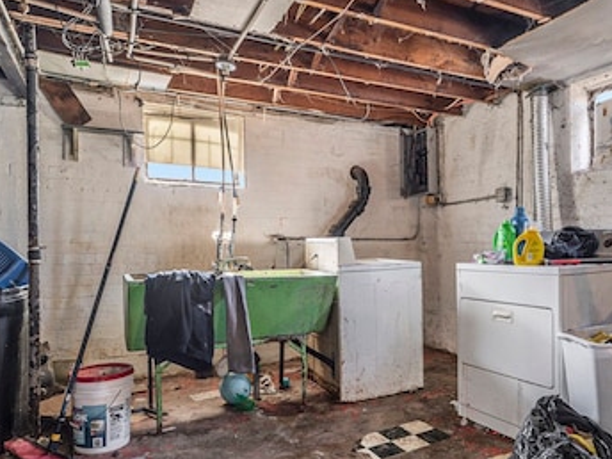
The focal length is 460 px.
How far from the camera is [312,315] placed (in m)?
3.27

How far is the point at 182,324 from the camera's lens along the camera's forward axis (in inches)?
114

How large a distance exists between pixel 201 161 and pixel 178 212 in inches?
20.9

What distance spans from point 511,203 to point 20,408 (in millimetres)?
3786

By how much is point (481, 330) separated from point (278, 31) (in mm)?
2217

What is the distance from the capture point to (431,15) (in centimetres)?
274

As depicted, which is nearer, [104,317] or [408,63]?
[408,63]

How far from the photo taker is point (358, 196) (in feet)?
15.7

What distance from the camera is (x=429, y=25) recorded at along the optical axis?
8.98 ft

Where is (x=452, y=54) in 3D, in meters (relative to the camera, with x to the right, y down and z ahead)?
(1.09, -1.27, 3.28)

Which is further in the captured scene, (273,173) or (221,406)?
(273,173)

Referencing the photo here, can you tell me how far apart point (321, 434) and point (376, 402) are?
0.65 meters

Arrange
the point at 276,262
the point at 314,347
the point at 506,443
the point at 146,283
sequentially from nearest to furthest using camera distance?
the point at 506,443
the point at 146,283
the point at 314,347
the point at 276,262

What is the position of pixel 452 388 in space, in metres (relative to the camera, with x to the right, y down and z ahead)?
(1.16, 1.25, 3.43)

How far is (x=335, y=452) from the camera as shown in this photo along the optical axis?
2501 mm

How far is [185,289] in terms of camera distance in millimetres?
2948

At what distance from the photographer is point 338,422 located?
293cm

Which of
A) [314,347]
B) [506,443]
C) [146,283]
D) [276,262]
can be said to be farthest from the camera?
[276,262]

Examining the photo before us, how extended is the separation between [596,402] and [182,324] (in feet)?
7.48

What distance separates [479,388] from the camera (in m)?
2.63

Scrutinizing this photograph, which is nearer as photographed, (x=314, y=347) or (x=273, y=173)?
(x=314, y=347)

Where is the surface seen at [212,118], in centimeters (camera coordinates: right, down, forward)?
(-81, -102, 450)

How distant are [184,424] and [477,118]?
354 cm
